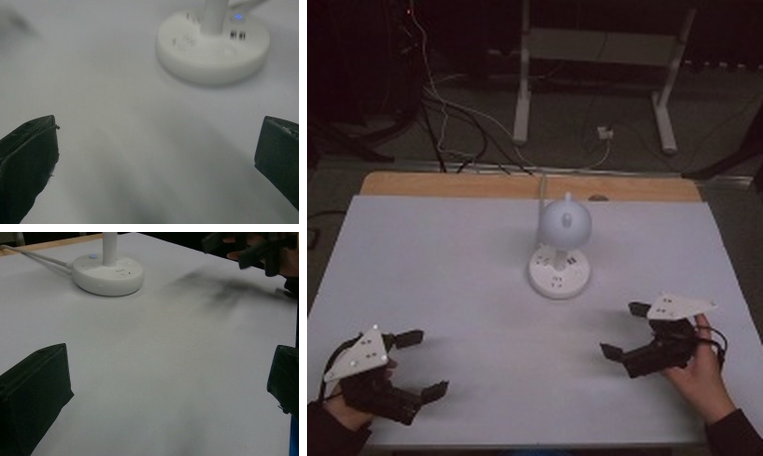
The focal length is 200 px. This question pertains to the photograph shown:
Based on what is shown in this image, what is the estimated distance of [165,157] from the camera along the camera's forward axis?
0.17m

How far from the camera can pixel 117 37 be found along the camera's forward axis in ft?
0.91

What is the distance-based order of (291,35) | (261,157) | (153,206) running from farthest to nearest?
1. (291,35)
2. (153,206)
3. (261,157)

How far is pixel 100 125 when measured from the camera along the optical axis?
0.19 metres

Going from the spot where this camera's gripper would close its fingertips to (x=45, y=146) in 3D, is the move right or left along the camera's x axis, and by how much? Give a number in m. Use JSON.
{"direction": "left", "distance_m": 0.039}

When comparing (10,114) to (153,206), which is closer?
(153,206)

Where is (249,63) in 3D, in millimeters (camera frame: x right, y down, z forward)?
(92, -45, 194)

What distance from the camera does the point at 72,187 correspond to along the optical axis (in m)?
0.15

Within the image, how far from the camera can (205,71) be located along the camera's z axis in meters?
0.19

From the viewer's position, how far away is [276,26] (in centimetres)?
27.5

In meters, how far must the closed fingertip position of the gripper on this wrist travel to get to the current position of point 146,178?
0.06

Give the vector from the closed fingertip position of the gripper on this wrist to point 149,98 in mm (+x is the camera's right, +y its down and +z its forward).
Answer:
(-1, -20, 93)

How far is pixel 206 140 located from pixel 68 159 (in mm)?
117

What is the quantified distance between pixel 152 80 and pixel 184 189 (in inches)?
4.65

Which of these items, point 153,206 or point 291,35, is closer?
point 153,206

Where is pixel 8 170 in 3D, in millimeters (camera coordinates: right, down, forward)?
(-39, 16, 54)

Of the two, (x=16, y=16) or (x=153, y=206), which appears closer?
(x=153, y=206)

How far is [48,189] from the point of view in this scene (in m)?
0.15

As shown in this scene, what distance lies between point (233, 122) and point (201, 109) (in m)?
0.03

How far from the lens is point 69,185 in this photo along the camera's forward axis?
0.15 m

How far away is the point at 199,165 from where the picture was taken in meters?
0.16

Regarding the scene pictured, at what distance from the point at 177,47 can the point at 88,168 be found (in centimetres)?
14.2

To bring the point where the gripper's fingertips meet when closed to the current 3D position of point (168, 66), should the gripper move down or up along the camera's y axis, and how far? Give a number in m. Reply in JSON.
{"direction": "up", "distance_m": 0.054}

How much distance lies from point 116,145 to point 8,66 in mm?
193

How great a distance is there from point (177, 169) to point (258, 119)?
0.09 metres

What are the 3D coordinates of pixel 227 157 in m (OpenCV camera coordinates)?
(0.061, 0.036, 0.164)

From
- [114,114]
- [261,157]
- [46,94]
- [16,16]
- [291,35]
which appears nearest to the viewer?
[261,157]
